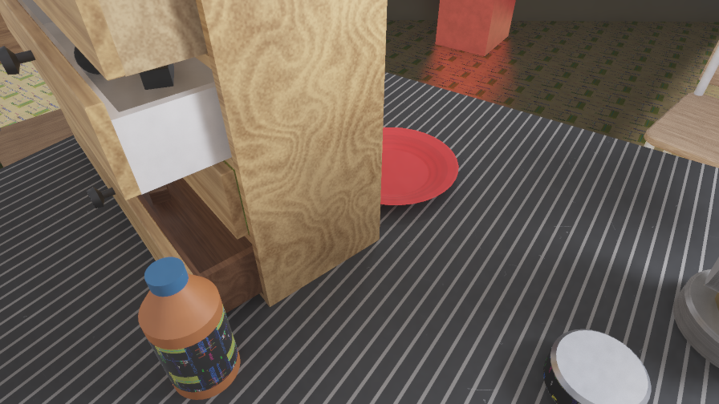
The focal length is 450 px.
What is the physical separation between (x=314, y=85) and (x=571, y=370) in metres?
0.34

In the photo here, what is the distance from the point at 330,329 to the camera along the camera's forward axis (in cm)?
48.4

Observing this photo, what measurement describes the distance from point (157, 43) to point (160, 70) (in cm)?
18.3

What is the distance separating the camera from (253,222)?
423 mm

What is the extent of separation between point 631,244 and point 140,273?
609 mm

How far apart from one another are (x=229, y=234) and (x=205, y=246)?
33 millimetres

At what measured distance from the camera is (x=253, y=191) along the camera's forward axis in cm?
40.3

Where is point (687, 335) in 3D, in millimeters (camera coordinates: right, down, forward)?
(337, 137, 465)

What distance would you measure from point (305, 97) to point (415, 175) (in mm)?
323

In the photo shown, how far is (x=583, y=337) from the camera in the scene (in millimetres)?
434

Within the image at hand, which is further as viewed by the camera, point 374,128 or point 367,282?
point 367,282

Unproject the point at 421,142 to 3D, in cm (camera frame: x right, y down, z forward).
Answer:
(10.0, -9.6, 72.9)

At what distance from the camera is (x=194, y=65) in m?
0.53

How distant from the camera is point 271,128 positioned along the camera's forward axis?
15.00 inches

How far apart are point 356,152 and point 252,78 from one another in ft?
0.50

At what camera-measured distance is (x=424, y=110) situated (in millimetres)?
836

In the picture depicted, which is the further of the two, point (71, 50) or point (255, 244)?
point (71, 50)

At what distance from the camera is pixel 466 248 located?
57.1 cm

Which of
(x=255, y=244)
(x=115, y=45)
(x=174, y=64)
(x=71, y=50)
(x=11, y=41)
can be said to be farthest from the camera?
(x=11, y=41)

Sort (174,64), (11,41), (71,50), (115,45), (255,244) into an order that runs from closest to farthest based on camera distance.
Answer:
(115,45) < (255,244) < (174,64) < (71,50) < (11,41)

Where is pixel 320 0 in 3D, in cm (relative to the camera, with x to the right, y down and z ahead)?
(-3.0, -15.5, 34.9)

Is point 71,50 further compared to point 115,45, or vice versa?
point 71,50

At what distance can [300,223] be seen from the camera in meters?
0.47
